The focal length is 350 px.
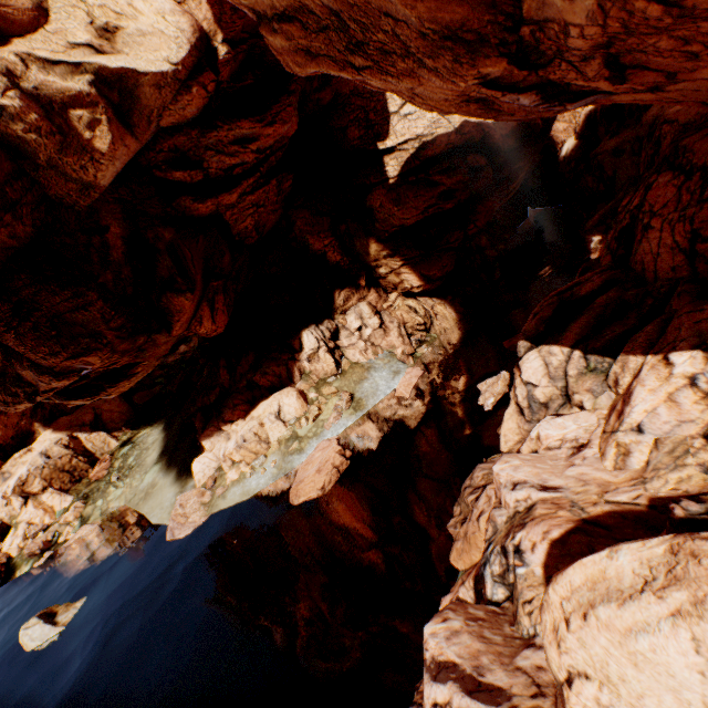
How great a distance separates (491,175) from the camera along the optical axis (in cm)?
3139

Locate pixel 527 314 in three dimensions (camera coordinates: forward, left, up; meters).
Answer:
(26.88, -13.14, 2.98)

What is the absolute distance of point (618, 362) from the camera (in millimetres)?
9328

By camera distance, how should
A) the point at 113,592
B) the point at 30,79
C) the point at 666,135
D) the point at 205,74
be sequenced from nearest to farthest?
the point at 30,79 < the point at 205,74 < the point at 113,592 < the point at 666,135

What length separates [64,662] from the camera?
19031 millimetres

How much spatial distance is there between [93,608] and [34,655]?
3473mm

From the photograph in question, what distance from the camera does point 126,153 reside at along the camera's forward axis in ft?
56.3

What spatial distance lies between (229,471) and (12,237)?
18950mm

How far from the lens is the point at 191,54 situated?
15.8 meters

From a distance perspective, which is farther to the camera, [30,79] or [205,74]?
[205,74]

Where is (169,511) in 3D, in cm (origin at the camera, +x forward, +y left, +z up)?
(2812, 1463, -1252)

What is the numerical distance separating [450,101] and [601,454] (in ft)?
47.9

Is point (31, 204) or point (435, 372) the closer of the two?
point (31, 204)

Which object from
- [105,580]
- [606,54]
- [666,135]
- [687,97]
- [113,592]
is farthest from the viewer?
[666,135]

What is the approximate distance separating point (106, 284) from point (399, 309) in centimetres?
2132

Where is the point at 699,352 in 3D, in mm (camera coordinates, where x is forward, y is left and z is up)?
(7328, -7156, 34)

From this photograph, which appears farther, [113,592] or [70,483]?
[70,483]

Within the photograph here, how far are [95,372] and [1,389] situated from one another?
476 cm

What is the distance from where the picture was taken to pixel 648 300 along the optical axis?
9.50 meters

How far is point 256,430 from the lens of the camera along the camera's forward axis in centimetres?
2695

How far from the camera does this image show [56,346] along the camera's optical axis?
19688mm

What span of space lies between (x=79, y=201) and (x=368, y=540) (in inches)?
858

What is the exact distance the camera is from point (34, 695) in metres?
18.0
